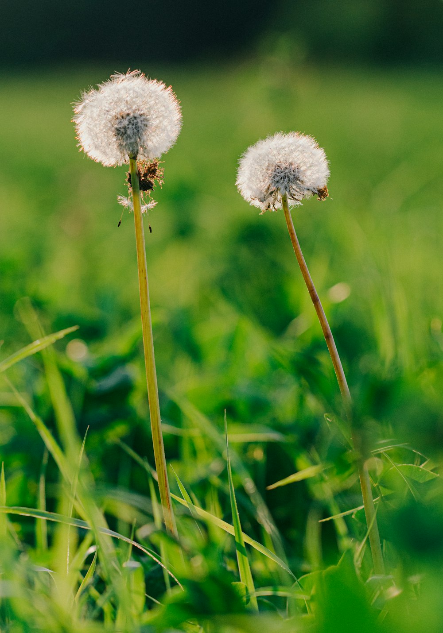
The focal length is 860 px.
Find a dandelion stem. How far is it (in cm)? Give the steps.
Location: (344, 396)
Edge pixels: (285, 194), (382, 573)
Size in pixels = sqrt((382 - 285)^2 + (573 - 194)^2) = 391 px
Actual size: about 16.0 cm
Distance = focal length * actual size / size in pixels = 860 * 16.0 / 391 = 35.2 cm
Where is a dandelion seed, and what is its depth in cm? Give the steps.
Location: (127, 119)
Edge pixels: (76, 131), (179, 108)
Size in pixels = sqrt((179 - 76)^2 + (131 - 108)^2) = 106 px
Actual size: about 4.5 cm
Distance = focal length * actual size / size in pixels = 860 * 4.5 / 106 = 36.5 cm
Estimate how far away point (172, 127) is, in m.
0.36
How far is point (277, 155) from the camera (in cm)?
37.3
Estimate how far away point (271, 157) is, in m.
0.37
